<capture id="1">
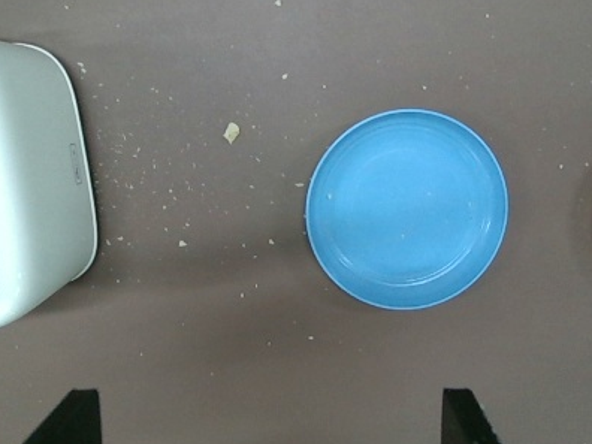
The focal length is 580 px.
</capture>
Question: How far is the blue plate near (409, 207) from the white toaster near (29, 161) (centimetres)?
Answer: 34.4 centimetres.

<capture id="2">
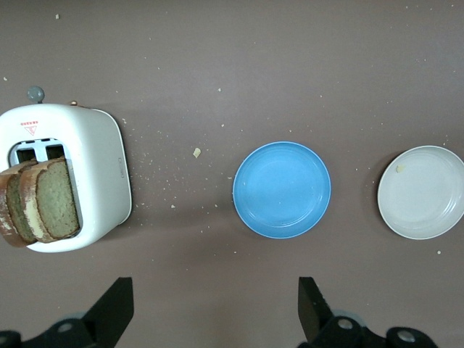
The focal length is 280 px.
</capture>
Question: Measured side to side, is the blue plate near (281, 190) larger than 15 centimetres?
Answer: Yep.

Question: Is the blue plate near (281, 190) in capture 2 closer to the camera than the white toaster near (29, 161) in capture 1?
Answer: Nope.

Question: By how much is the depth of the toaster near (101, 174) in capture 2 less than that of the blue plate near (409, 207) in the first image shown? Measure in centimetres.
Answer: 13.9 centimetres.

